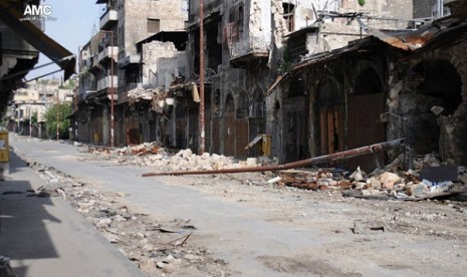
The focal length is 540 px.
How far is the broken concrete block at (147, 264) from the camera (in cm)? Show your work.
Endpoints: (139, 264), (155, 264)
Actual span ≈ 20.2 cm
Span in pixels = 155 − 139 = 16 px
Distance from the camera = focal length × actual span ÷ span in pixels = 540 × 20.2 ÷ 16 = 681.8 cm
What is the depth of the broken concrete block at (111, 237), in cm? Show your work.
Endpoints: (102, 235), (118, 240)
Actual span ≈ 25.2 cm
Span in pixels = √((118 − 102)² + (240 − 235)²) = 17 px
Distance from the camera = focal length × actual span ÷ span in pixels = 540 × 25.2 ÷ 17 = 800.5 cm
